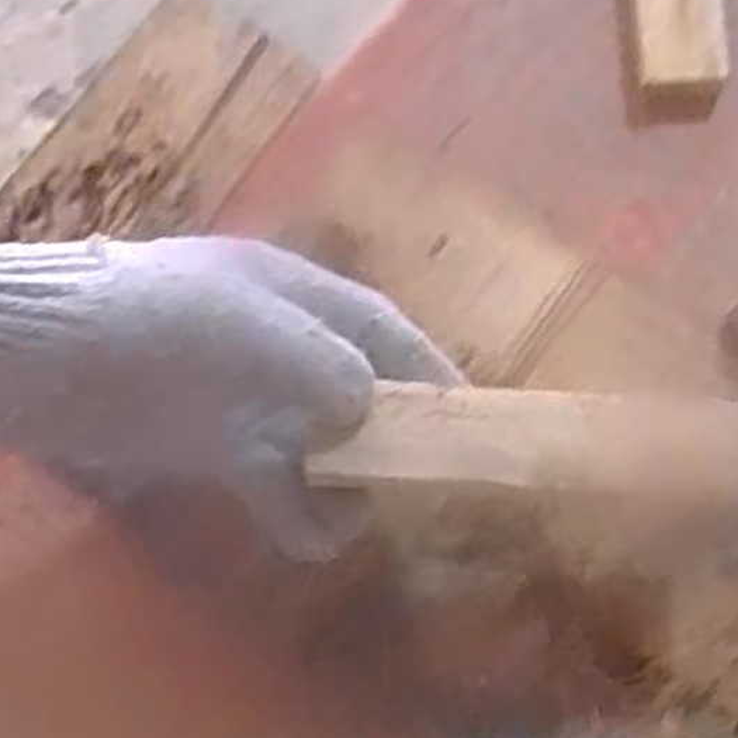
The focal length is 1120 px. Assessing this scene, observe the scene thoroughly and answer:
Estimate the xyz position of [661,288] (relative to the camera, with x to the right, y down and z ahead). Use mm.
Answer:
(125, -34, 474)

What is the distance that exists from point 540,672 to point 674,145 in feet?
0.761

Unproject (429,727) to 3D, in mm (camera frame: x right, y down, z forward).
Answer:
(24, 141, 436)

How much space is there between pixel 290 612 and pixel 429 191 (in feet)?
0.609

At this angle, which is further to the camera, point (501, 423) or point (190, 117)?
point (190, 117)

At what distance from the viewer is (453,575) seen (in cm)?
44.5

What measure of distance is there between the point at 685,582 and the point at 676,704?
0.048 metres

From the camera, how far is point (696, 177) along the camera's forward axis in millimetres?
484

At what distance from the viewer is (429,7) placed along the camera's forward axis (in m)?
0.507

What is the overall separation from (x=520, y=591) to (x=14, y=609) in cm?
20.4

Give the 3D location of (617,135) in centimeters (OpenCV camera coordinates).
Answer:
(10.8, -10.1, 48.6)

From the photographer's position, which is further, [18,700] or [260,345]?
[18,700]

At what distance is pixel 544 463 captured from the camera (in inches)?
14.68

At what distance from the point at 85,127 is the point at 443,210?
0.526 feet

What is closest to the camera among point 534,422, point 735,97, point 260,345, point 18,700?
point 260,345

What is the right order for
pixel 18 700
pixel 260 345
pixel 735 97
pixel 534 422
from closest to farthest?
pixel 260 345 < pixel 534 422 < pixel 18 700 < pixel 735 97

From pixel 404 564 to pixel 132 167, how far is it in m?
0.205

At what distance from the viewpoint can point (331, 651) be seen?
0.444 metres

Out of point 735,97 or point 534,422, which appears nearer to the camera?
point 534,422

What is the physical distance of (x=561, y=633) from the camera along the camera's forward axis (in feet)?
1.430

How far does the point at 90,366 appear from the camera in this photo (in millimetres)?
344

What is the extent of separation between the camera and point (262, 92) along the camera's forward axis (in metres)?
0.495

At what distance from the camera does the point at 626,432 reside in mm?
379
